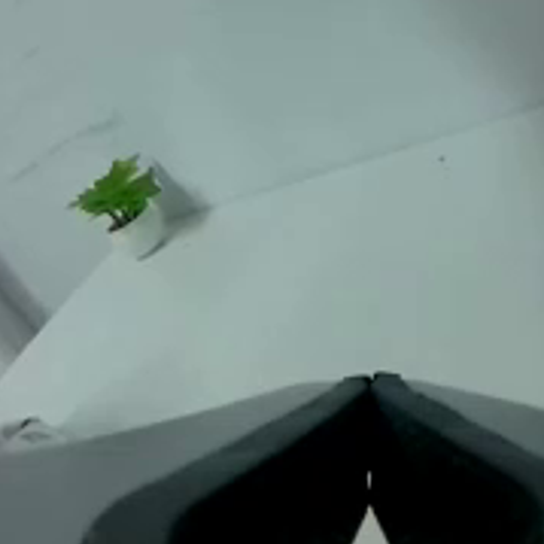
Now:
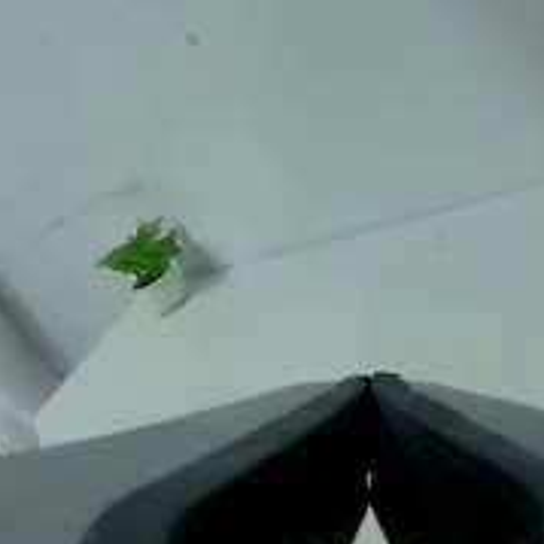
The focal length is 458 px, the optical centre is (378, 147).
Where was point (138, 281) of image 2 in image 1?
[113, 222]
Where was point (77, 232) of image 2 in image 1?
[49, 174]
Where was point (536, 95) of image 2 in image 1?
[537, 12]
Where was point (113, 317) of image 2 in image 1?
[90, 265]
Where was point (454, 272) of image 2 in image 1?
[451, 196]
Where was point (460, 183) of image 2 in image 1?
[455, 109]
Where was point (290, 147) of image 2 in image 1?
[272, 72]
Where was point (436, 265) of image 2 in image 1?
[431, 191]
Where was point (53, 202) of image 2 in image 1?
[22, 146]
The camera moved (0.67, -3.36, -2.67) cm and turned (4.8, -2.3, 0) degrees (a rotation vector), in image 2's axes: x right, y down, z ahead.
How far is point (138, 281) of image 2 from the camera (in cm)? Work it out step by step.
Same point in image 1: (113, 222)
Lens distortion: too large to triangulate
Estimated depth: about 47.5 cm
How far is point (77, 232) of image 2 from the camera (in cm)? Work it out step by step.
Same point in image 1: (49, 174)
Lens distortion: too large to triangulate
Estimated depth: about 57.2 cm
